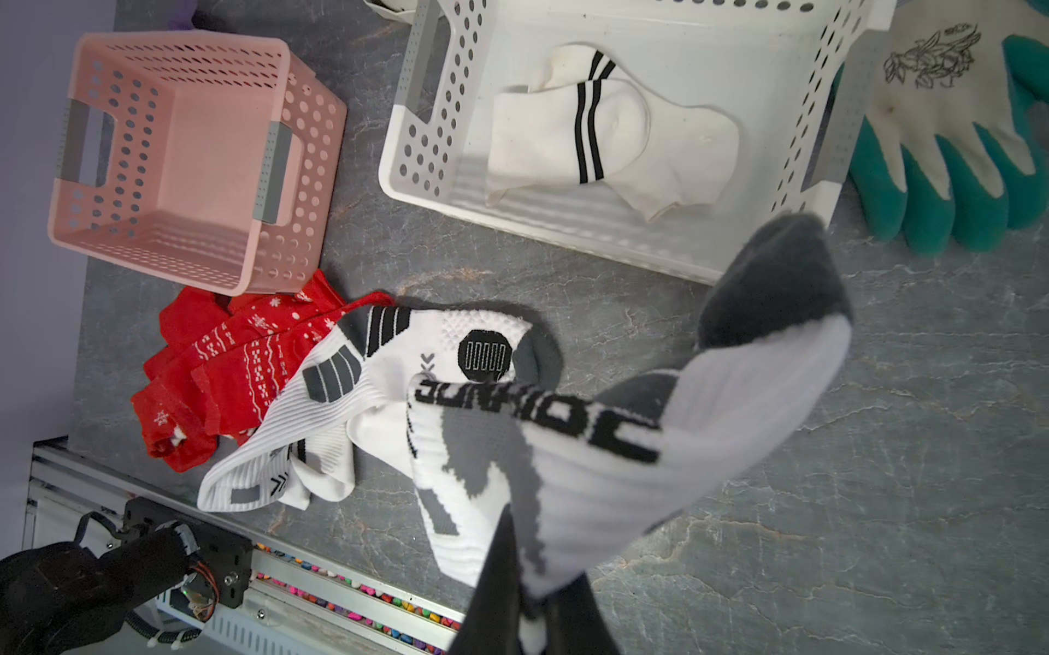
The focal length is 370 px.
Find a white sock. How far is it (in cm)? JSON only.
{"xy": [570, 135], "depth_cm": 31.0}
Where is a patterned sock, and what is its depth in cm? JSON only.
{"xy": [388, 344], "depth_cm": 34.8}
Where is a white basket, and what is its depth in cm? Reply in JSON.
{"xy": [748, 58], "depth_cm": 28.3}
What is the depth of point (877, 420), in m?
0.263
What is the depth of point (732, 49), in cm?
28.7
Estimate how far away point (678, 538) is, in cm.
29.6
